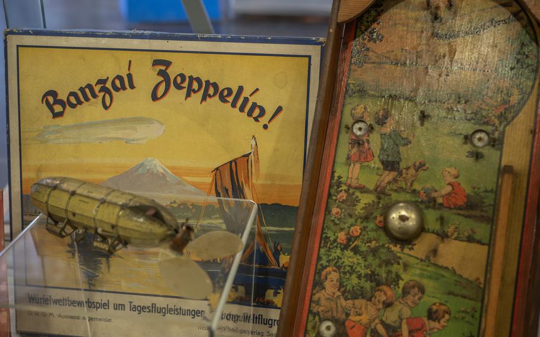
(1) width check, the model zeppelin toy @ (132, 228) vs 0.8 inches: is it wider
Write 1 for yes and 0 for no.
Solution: 1
